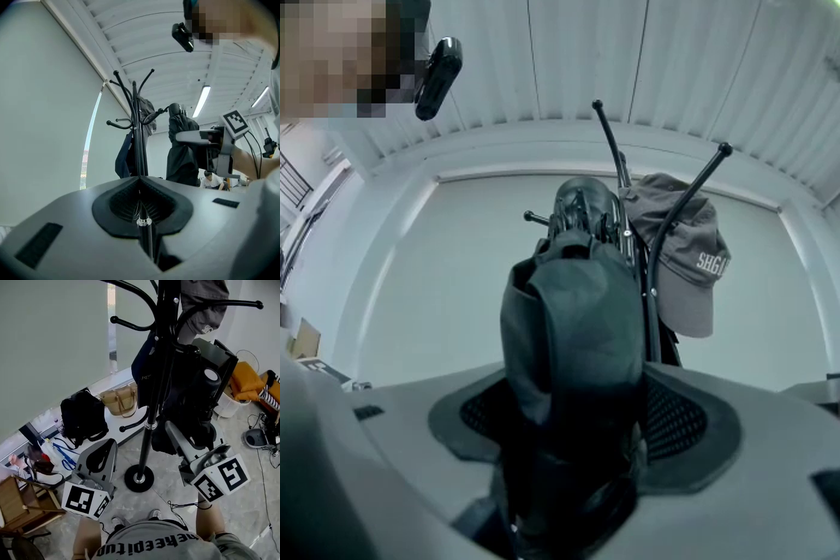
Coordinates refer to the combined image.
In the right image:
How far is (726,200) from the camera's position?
3.655 ft

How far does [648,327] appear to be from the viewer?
21.5 centimetres

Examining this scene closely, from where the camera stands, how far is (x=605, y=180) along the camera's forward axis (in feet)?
4.124

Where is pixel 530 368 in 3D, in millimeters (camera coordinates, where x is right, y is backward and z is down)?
(-14, -77, 39)

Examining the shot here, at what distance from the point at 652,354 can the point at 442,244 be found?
1363 millimetres

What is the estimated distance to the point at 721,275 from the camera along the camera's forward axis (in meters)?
0.201

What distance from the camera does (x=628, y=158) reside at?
1179 millimetres

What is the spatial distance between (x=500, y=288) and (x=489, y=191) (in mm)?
849

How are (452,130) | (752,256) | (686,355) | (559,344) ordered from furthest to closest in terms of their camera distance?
(452,130)
(752,256)
(686,355)
(559,344)

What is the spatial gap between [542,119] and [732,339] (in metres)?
2.049

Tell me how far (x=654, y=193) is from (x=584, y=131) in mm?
1362

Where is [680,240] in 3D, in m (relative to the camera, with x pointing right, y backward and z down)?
(0.168, -0.218, -0.056)

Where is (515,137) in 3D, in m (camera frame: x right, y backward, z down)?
(-0.387, -1.249, -1.139)

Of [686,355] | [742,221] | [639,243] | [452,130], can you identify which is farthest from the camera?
[452,130]

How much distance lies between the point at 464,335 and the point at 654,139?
1.859 meters

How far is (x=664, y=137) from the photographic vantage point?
107.6cm

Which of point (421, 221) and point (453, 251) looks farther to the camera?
point (421, 221)

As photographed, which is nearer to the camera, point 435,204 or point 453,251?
point 453,251

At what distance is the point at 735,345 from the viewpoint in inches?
27.12

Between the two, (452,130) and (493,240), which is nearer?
(493,240)

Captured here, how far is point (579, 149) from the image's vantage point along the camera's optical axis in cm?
121.9

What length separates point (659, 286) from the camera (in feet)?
0.774

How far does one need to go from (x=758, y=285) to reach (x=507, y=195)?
74.24 inches
